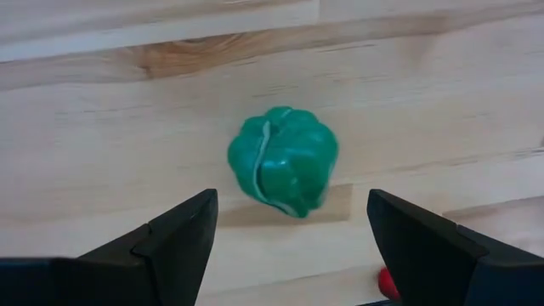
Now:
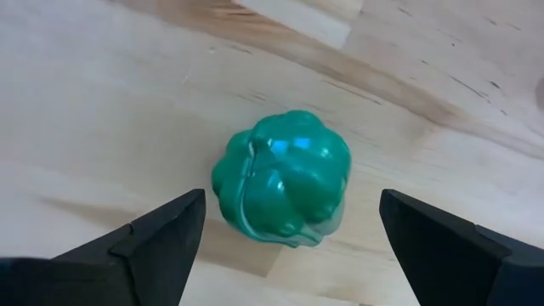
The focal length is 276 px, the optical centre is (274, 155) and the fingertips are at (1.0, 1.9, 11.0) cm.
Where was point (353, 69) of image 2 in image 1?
[337, 30]
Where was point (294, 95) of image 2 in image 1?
[300, 74]
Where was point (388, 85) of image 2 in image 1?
[373, 27]
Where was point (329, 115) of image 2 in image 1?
[335, 75]
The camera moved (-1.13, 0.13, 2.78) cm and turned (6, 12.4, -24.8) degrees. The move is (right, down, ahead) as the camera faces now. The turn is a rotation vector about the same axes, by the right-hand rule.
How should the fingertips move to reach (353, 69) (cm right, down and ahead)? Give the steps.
Same point in image 1: (337, 30)
Lens distortion: small
With the camera's turn undone = (337, 30) rotated by (-6, -12.4, 24.8) degrees = (314, 89)
Parallax in x = 314 − 353 = -39 px
Pixels from centre = 314 − 274 = 40 px
Depth = (focal length × move right − pixels from centre × move ahead) / parallax = (276 × (-1.13) − 40 × 2.78) / (-39) = (-311.88 − 111.2) / (-39) = -423.08 / (-39) = 10.8 cm
Right of the camera = (x − centre x) × depth / focal length = (353 − 274) × 10.8 / 276 = 3.1 cm
Down from the camera = (y − centre y) × depth / focal length = (69 − 155) × 10.8 / 276 = -3.4 cm
From the fingertips = (right, down, depth) − fingertips = (3.1, -3.4, 10.8) − (1.0, 1.9, 11.0) = (2.1, -5.3, -0.2) cm
If I closed now, would that point be between the fingertips? no
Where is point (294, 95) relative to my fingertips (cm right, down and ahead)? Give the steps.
Same point in image 1: (300, 74)
Lens distortion: small
With the camera's turn undone = (300, 74) rotated by (-6, -12.4, 24.8) degrees = (267, 109)
Parallax in x = 267 − 294 = -27 px
Pixels from centre = 267 − 274 = -7 px
Depth = (focal length × move right − pixels from centre × move ahead) / parallax = (276 × (-1.13) − (-7) × 2.78) / (-27) = (-311.88 − (-19.46)) / (-27) = -292.42 / (-27) = 10.8 cm
Right of the camera = (x − centre x) × depth / focal length = (294 − 274) × 10.8 / 276 = 0.8 cm
Down from the camera = (y − centre y) × depth / focal length = (95 − 155) × 10.8 / 276 = -2.3 cm
From the fingertips = (right, down, depth) − fingertips = (0.8, -2.3, 10.8) − (1.0, 1.9, 11.0) = (-0.2, -4.2, -0.2) cm
If I closed now, would that point be between the fingertips? no
